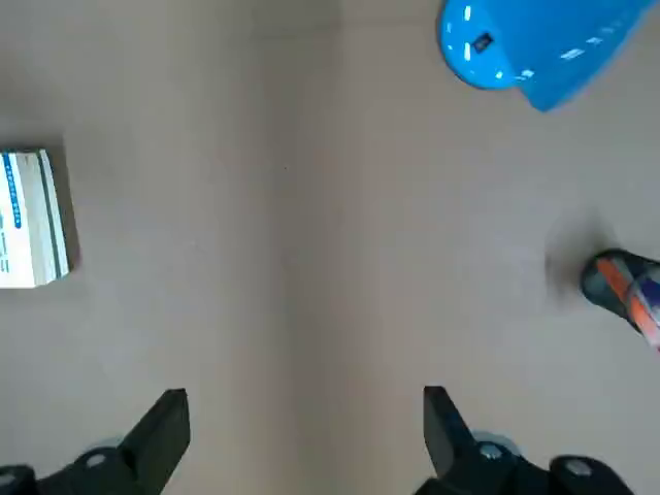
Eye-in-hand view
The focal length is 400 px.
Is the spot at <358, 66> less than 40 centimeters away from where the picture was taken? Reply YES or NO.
NO.

